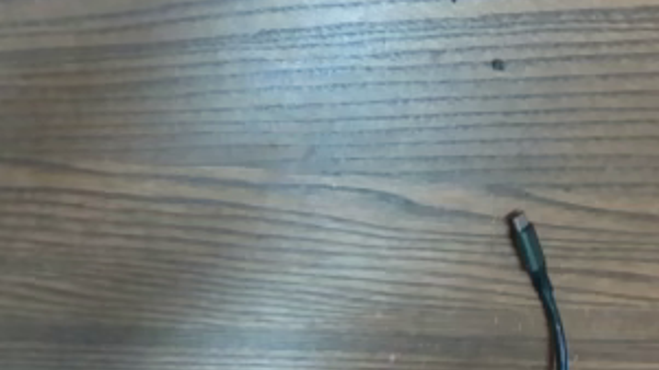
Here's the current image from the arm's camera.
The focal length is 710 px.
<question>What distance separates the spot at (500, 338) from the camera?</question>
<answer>The spot at (500, 338) sits about 34.8 centimeters away.</answer>
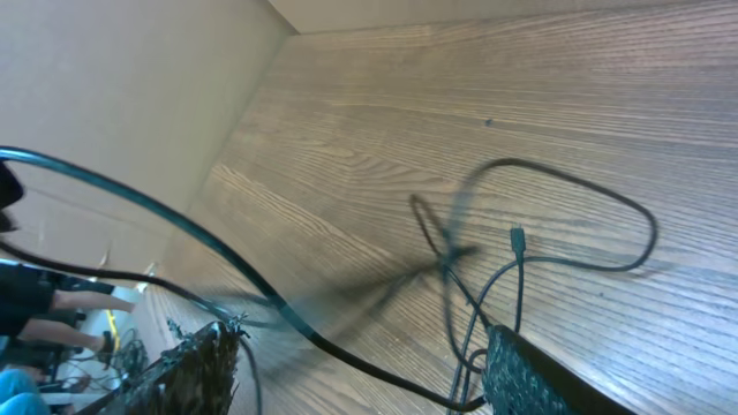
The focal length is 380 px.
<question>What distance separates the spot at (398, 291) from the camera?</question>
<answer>The spot at (398, 291) sits about 46.5 centimeters away.</answer>
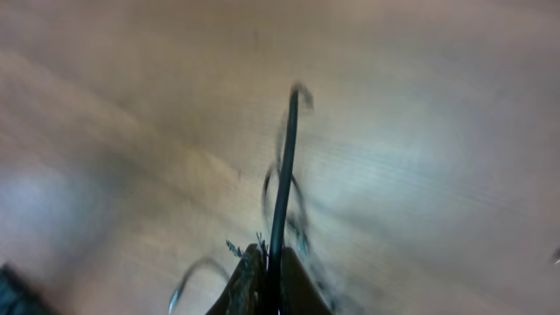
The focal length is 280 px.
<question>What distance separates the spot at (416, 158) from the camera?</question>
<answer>The spot at (416, 158) sits about 37.3 centimeters away.</answer>
